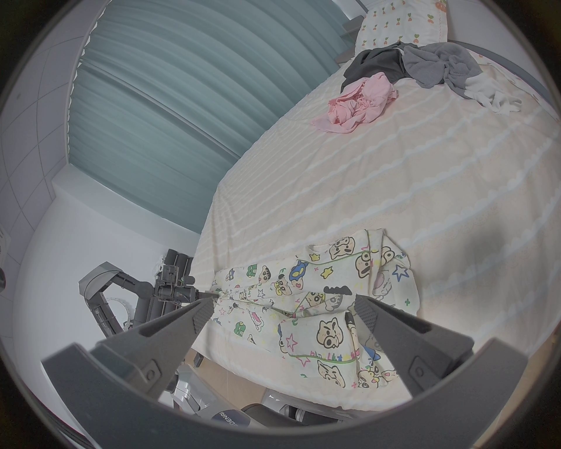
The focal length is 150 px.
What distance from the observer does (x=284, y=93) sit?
1.063 metres

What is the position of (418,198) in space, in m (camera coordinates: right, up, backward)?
(0.226, 0.043, -0.191)

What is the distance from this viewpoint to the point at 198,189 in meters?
1.799

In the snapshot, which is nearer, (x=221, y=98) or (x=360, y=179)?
(x=360, y=179)

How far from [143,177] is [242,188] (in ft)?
5.758

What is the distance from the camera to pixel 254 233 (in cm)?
52.1

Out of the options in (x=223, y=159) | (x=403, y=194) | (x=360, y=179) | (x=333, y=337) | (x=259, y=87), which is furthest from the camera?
(x=223, y=159)

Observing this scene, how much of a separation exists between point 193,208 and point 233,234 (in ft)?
5.825

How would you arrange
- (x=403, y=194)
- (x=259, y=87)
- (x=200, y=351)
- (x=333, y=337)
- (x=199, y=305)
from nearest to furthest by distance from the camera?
(x=199, y=305)
(x=333, y=337)
(x=403, y=194)
(x=200, y=351)
(x=259, y=87)

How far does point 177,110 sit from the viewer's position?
1.044m

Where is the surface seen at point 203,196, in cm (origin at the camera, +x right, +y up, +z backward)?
(-103.1, 37.7, -190.2)

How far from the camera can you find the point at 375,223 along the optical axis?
0.776 ft

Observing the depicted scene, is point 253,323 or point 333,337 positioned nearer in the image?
point 333,337

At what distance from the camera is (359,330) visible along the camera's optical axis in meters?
0.181

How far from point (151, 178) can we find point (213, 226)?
151.1cm

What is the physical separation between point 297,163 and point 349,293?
462mm

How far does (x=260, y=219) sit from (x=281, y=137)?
536mm

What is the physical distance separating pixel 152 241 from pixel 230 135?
6.224 feet

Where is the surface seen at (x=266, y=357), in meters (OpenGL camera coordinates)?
(-0.030, -0.288, -0.263)

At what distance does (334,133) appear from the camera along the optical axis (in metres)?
0.434

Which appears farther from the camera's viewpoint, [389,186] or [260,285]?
[260,285]

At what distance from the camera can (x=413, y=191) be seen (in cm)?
20.1

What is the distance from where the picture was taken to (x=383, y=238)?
0.201 m
